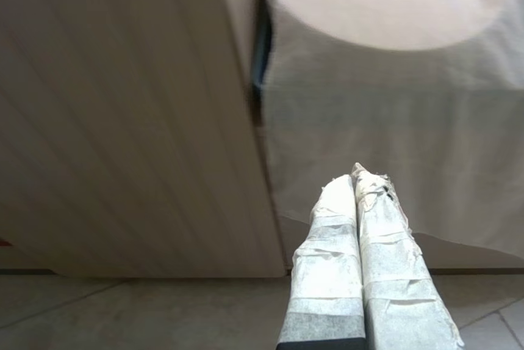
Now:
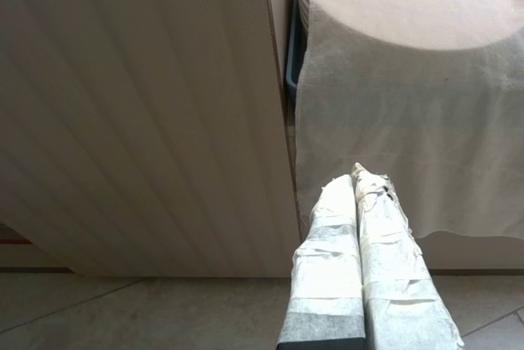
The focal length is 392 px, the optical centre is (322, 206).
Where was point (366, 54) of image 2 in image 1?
[331, 55]
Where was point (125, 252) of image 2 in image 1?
[106, 253]
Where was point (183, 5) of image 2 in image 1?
[140, 8]
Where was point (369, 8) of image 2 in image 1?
[336, 9]
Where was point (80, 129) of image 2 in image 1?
[50, 131]
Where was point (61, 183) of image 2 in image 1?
[36, 185]
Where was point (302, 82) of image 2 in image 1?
[269, 83]
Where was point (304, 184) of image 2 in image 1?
[278, 184]
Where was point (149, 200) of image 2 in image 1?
[125, 202]
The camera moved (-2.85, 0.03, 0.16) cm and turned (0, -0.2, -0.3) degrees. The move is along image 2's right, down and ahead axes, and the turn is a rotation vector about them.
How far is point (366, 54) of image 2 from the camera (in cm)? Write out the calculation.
Match in image 1: (331, 55)
Lens distortion: small
With the camera's turn undone = (331, 55) rotated by (0, 0.2, 0.3) degrees = (333, 55)
Disparity in x = 333 − 366 = -33 px
Pixels from centre = 333 − 322 = 11 px
Depth = (focal length × move right − pixels from centre × move ahead) / disparity = (392 × (-2.85) − 11 × 0.16) / (-33) = (-1117.2 − 1.76) / (-33) = -1118.96 / (-33) = 33.9 cm
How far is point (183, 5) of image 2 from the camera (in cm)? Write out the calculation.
Match in image 1: (140, 8)
Lens distortion: small
With the camera's turn undone = (140, 8) rotated by (0, 0.2, 0.3) degrees = (143, 7)
Disparity in x = 143 − 183 = -40 px
Pixels from centre = 143 − 322 = -179 px
Depth = (focal length × move right − pixels from centre × move ahead) / disparity = (392 × (-2.85) − (-179) × 0.16) / (-40) = (-1117.2 − (-28.64)) / (-40) = -1088.56 / (-40) = 27.2 cm
